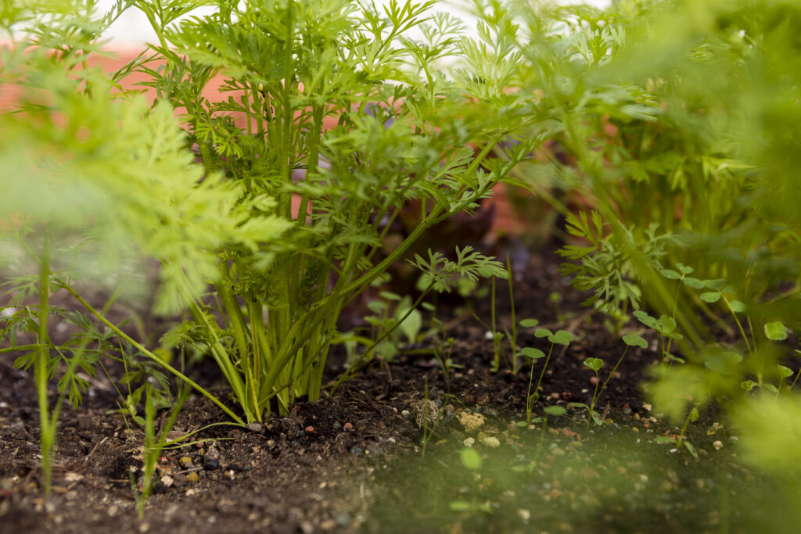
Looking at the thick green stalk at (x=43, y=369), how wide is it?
Approximately 0.4 centimeters.
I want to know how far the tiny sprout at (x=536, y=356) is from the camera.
That's 36.0 centimeters.
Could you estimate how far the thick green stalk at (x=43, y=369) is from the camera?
Depth: 28.2 centimeters.
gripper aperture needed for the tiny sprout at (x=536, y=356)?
About 1.4 centimeters, judging by the image.
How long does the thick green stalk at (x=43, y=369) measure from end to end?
I'd guess 9.6 centimeters.
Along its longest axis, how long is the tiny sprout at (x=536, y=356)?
About 4.4 centimeters, I think.
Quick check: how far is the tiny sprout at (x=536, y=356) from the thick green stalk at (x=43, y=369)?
They're about 20.9 centimeters apart.
